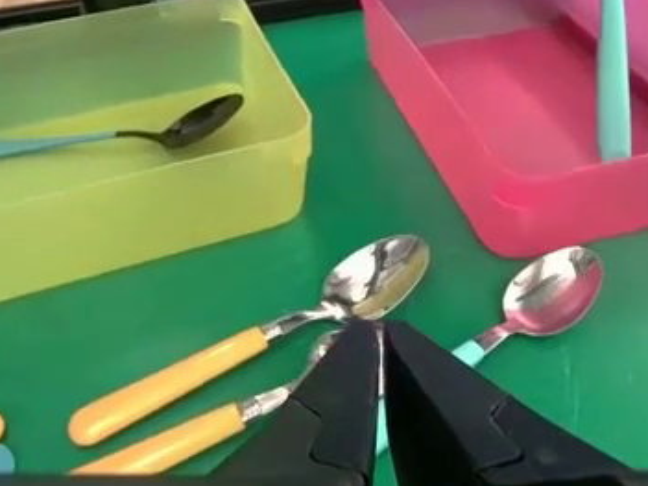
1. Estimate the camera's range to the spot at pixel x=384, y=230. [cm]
35.1 centimeters.
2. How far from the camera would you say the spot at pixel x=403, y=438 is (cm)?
8.9 centimeters.
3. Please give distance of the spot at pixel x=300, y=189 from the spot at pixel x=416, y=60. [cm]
11.0 centimeters.
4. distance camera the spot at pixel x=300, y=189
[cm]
34.0 centimeters.
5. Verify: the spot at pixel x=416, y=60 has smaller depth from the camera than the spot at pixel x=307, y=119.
No.
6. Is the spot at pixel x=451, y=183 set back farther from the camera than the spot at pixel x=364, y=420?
Yes.
